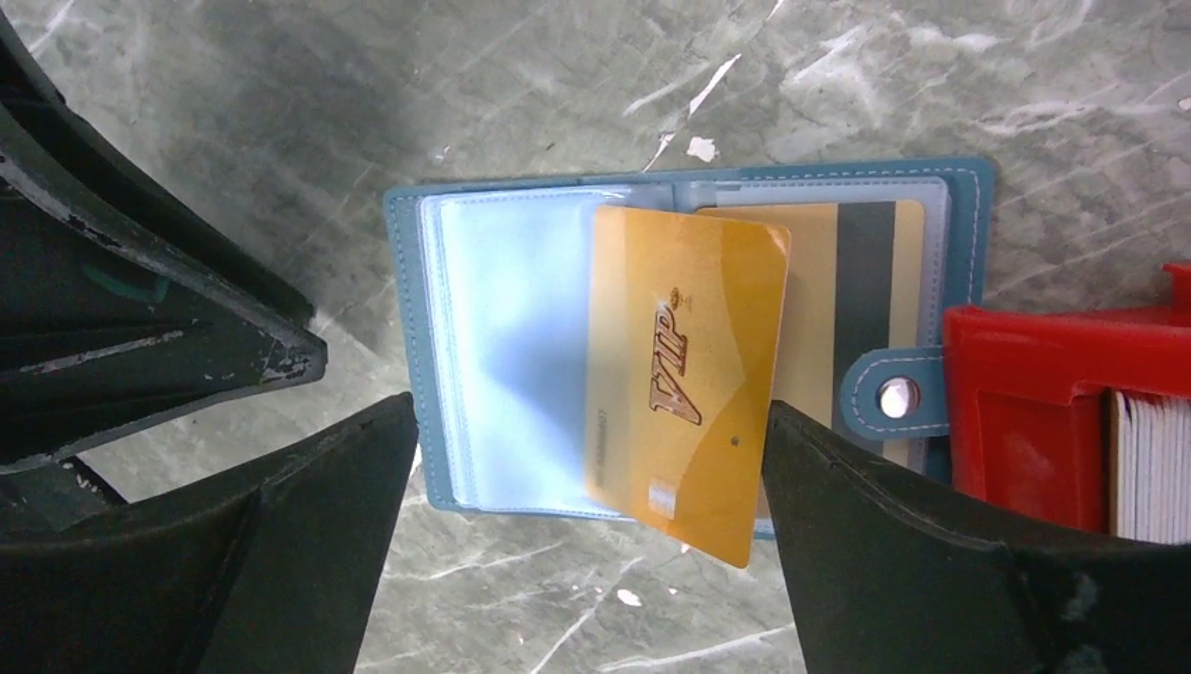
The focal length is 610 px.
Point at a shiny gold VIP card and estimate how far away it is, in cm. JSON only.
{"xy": [688, 270], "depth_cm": 14.6}
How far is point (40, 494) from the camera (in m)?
0.26
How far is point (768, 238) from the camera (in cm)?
13.6
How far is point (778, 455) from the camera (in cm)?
13.1
